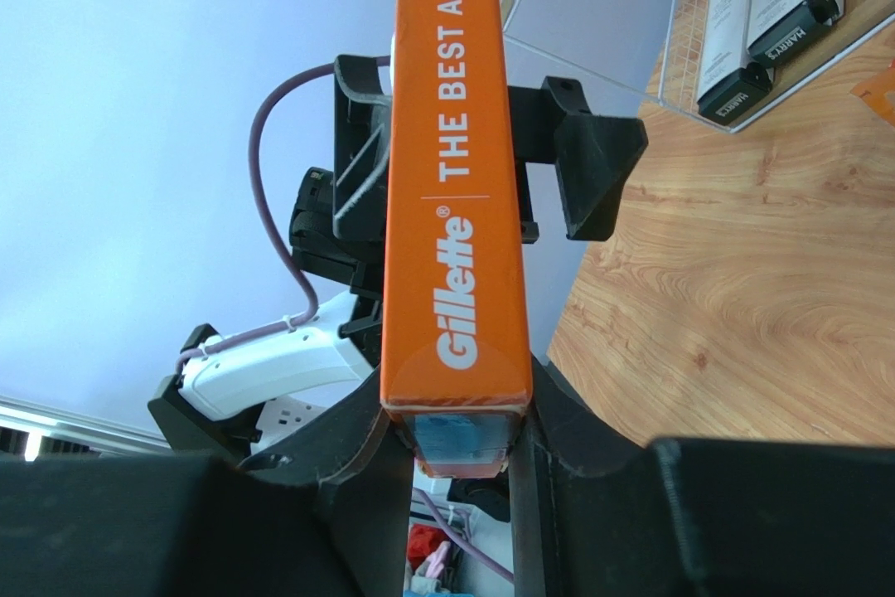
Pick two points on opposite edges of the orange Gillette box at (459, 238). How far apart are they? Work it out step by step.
Actual size ≈ 2.6 cm
Endpoints: (386, 238), (520, 238)
Apparent size = 520 − 386 = 134 px
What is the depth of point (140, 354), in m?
0.813
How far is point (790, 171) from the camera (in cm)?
41.1
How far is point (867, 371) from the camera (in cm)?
30.3
